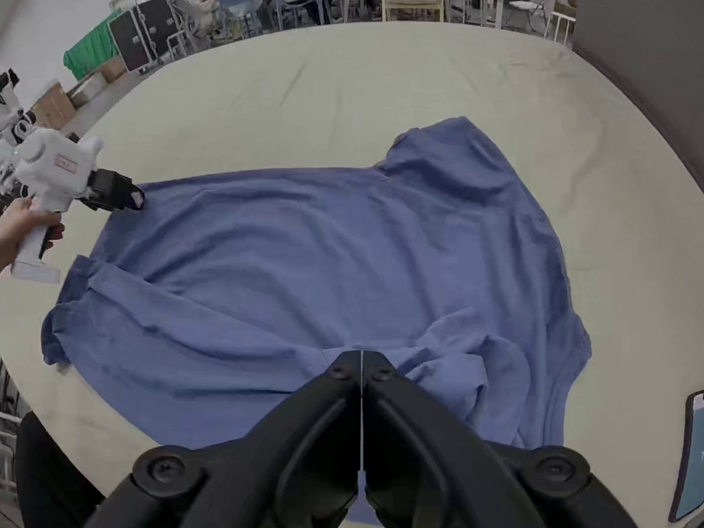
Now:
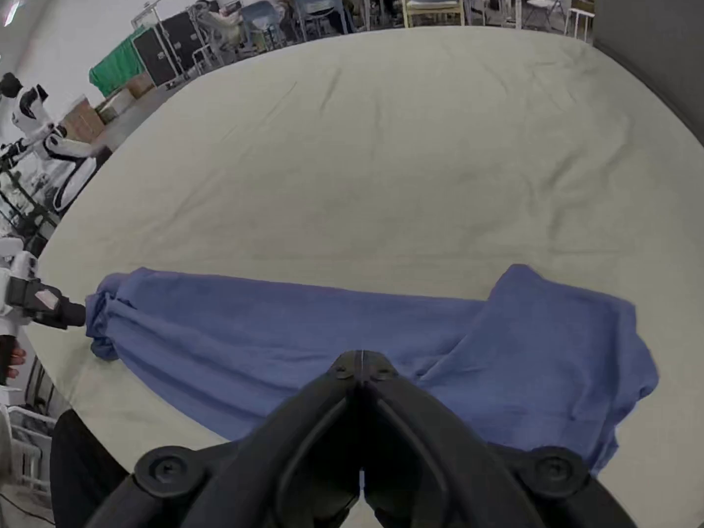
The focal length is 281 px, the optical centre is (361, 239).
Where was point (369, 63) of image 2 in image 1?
[339, 56]
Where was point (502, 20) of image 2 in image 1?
[482, 19]
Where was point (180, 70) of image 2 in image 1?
[154, 55]
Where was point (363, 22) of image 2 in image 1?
[341, 13]
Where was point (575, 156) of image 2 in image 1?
[544, 160]
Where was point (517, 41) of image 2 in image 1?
[494, 40]
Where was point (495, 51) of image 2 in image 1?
[470, 49]
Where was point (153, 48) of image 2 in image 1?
[128, 32]
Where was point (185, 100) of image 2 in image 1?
[153, 87]
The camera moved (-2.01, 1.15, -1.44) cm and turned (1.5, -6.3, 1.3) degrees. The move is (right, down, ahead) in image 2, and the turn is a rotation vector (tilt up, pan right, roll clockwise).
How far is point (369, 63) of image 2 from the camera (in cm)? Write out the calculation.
In image 1: (339, 56)
Lens distortion: too large to triangulate
Depth by eye ≈ 68.6 cm
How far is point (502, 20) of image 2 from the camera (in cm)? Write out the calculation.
In image 1: (482, 19)
Lens distortion: too large to triangulate
Depth by eye ≈ 257.0 cm
